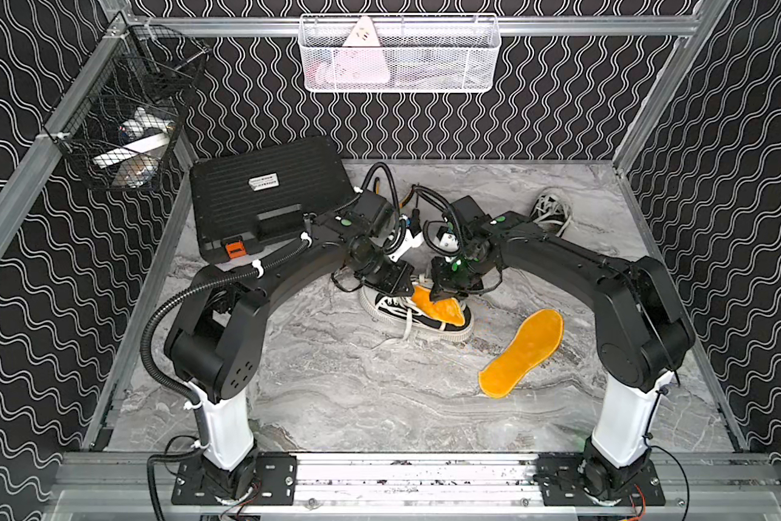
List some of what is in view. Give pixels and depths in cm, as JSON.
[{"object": "white items in black basket", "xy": [135, 164], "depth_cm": 83.9}, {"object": "pink triangular card", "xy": [351, 67], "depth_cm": 89.6}, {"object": "black plastic tool case", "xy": [241, 202], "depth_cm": 105.7}, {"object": "aluminium front rail", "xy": [100, 485], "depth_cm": 76.2}]
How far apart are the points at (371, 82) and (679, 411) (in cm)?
85.1
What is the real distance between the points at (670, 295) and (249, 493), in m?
0.69
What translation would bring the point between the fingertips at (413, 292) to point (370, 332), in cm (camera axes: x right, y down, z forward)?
-8.6, 9.0, 5.3
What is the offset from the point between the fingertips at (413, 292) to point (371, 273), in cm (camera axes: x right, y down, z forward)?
-7.9, -5.2, -10.2
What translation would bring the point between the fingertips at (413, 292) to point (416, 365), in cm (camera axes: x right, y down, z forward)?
0.5, 14.4, 0.9
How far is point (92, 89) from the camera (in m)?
0.80
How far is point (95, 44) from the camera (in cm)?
87.6
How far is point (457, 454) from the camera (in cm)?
78.9
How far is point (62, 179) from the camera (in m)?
0.78
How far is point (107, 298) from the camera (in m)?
0.91
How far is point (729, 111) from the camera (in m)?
0.88
